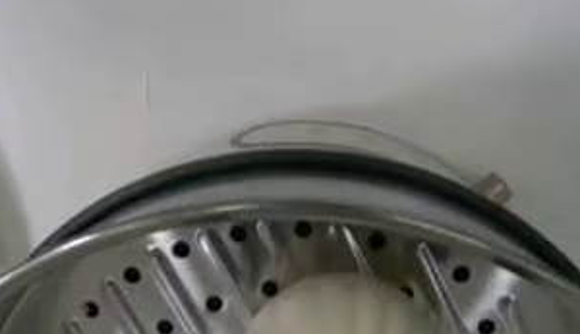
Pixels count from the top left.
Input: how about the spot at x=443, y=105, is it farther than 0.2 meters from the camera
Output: yes
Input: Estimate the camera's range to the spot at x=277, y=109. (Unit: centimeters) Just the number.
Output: 38.1
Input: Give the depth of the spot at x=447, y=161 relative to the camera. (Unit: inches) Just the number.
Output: 15.0
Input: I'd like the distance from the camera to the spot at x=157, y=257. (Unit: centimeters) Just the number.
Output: 24.5
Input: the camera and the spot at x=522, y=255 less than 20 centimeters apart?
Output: yes
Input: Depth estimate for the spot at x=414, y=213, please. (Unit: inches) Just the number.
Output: 6.6
